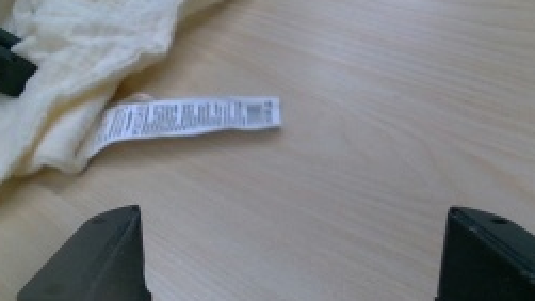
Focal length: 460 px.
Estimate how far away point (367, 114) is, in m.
0.209
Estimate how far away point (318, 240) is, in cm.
16.9
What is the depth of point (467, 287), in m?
0.090
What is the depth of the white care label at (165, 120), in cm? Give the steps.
Physical size: about 9.0 cm
Endpoints: (99, 130), (279, 104)
Apparent size = sqrt((279 - 99)^2 + (130 - 104)^2) = 182 px
Distance from the camera = focal length * physical size / apparent size = 460 * 9.0 / 182 = 22.7 cm
